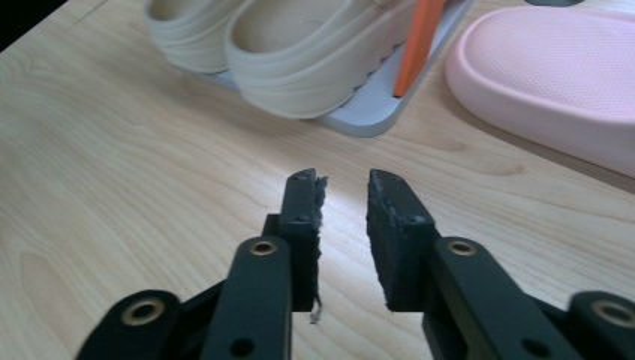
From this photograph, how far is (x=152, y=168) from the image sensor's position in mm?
254

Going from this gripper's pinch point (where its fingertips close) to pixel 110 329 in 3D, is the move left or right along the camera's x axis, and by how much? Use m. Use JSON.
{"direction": "left", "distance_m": 0.043}

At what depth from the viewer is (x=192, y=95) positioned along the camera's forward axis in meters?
0.286

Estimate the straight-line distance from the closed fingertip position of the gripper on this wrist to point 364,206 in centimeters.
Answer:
8.6

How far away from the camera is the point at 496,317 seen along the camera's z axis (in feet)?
0.173

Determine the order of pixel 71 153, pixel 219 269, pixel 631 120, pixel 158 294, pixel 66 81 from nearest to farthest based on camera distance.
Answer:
1. pixel 158 294
2. pixel 631 120
3. pixel 219 269
4. pixel 71 153
5. pixel 66 81

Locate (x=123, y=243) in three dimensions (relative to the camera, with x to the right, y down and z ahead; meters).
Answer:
(-0.134, 0.045, 0.225)

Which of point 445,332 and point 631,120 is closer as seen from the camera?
point 445,332

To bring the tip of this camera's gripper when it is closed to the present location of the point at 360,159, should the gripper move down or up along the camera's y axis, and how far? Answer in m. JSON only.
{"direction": "up", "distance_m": 0.019}

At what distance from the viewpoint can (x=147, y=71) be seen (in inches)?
12.64

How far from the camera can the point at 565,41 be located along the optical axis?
179 millimetres

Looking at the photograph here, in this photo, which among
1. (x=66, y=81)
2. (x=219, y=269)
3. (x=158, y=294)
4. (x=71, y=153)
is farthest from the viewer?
(x=66, y=81)

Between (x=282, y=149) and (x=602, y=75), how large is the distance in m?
0.186

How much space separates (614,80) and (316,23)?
0.172 meters

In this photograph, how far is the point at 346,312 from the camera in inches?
6.67

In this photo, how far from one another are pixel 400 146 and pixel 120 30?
0.359 m

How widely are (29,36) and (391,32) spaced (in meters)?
0.479

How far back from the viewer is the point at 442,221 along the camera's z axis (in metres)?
0.181

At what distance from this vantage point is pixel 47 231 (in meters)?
0.248

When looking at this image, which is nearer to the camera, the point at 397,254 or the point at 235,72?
the point at 397,254

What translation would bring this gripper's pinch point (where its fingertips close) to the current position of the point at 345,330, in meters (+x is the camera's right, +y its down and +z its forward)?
(0.006, 0.070, 0.053)

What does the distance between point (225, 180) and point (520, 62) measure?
0.197 meters

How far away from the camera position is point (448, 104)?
0.218 meters

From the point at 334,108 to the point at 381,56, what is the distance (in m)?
0.050

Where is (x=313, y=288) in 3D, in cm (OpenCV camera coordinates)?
(-0.1, 2.7, 7.9)

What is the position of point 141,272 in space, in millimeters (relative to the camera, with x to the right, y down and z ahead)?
(-114, 60, 211)

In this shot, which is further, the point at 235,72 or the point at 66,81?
the point at 66,81
